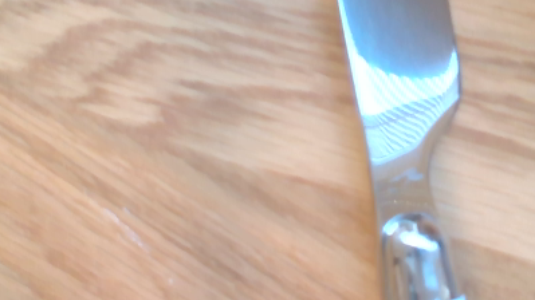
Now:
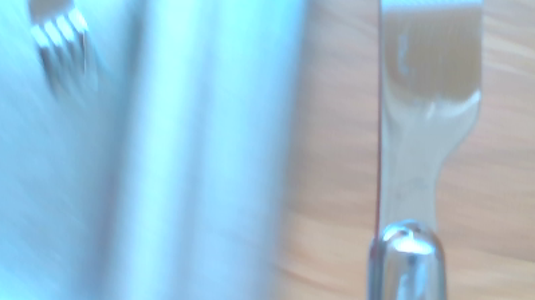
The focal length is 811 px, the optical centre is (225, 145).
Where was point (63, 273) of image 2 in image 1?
out of view
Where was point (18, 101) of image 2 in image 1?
out of view
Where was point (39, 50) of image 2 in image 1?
out of view
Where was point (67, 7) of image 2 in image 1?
out of view
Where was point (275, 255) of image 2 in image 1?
out of view
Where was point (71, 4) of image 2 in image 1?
out of view
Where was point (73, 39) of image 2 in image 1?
out of view
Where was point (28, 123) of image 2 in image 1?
out of view
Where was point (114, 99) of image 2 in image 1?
out of view
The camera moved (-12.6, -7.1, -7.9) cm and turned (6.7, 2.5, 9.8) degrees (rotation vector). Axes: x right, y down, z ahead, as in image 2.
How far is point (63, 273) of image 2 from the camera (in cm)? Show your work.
Match in image 1: out of view, so can't triangulate
Depth by eye: about 41.3 cm
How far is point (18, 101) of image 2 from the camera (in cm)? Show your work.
Match in image 1: out of view, so can't triangulate
Depth by eye: about 41.6 cm
